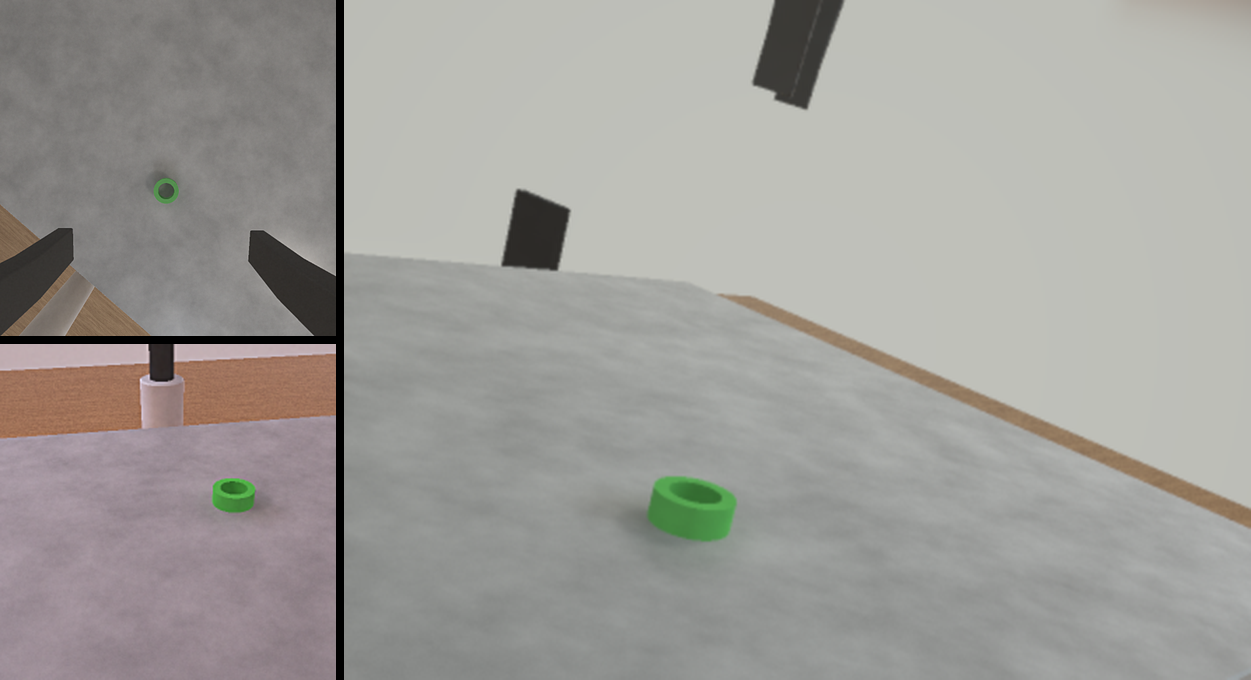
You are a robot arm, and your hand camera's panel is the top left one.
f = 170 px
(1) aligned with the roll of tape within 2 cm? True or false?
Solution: False.
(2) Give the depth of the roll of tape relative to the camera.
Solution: 33.6 cm.
